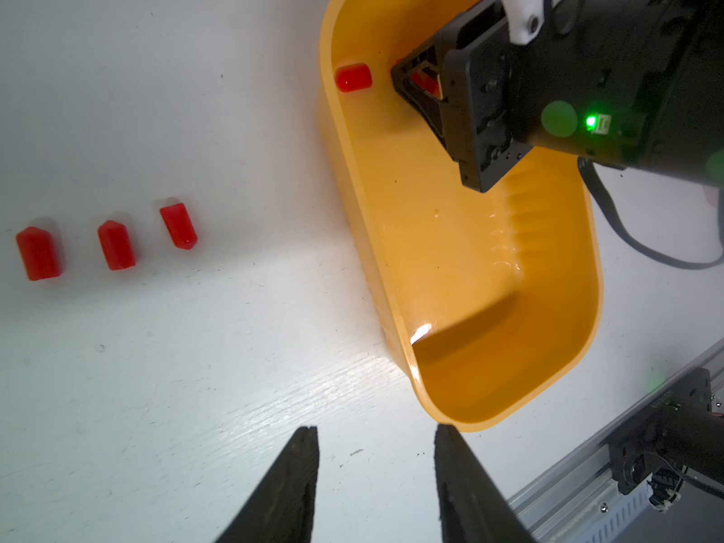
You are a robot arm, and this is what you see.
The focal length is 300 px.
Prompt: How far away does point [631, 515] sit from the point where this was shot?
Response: around 34.7 cm

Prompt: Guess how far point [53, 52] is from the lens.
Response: around 15.8 cm

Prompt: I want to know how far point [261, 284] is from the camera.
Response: around 19.7 cm

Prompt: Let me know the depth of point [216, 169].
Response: around 18.5 cm

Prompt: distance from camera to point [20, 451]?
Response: around 16.5 cm

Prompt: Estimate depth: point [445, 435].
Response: around 8.6 cm

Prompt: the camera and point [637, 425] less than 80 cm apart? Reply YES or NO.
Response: YES

